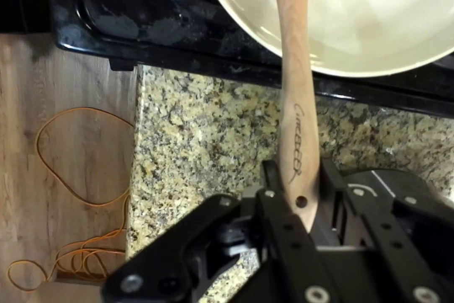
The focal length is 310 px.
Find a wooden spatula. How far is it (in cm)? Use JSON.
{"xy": [298, 122], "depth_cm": 16.2}
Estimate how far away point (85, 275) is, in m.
1.501
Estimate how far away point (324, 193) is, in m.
0.157
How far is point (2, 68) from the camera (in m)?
1.143
